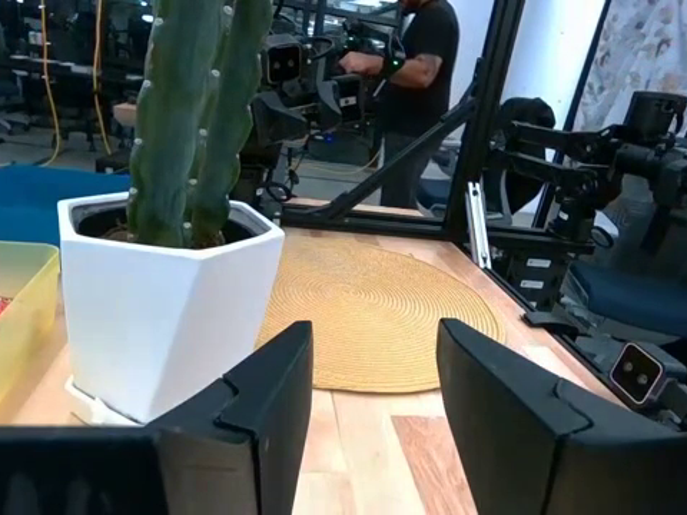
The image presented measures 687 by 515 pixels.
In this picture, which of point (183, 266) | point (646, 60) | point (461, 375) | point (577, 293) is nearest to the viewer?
point (461, 375)

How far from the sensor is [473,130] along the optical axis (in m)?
0.76

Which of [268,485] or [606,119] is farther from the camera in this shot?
[606,119]

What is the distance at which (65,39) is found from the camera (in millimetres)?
3493

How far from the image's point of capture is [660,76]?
2399 mm

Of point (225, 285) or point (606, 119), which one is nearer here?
point (225, 285)

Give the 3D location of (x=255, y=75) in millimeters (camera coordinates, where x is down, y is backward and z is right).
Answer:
(-104, -262, -50)

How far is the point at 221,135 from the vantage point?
27.0 cm

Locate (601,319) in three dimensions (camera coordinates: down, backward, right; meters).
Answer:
(0.236, -1.757, 0.978)

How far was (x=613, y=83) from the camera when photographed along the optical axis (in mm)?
2733

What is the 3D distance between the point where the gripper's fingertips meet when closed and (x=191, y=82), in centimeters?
19.9

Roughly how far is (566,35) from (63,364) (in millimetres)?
3593

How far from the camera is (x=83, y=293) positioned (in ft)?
0.92

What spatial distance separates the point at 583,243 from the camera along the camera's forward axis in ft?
2.81

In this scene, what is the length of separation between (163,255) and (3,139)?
14.762 feet

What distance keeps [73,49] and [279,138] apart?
3.86m

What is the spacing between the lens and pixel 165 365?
27.8 cm

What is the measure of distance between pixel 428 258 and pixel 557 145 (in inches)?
12.49

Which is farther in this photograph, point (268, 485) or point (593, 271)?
point (593, 271)

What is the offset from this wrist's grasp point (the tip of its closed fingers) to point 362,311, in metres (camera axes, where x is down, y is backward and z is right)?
(0.043, -0.433, 0.014)

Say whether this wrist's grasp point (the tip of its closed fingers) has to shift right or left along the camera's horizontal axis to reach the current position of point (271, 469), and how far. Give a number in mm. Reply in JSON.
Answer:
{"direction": "left", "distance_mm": 19}

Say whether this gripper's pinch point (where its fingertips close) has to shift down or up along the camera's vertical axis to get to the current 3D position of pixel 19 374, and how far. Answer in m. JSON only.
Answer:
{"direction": "down", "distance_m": 0.071}

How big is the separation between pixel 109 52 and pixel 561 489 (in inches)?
166.40

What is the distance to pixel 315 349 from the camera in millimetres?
453

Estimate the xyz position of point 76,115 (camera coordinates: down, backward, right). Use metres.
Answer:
(-1.138, -3.651, -2.135)

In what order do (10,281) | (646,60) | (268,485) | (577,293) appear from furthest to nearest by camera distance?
(646,60) > (577,293) > (10,281) > (268,485)

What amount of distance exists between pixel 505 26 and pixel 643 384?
0.55 m
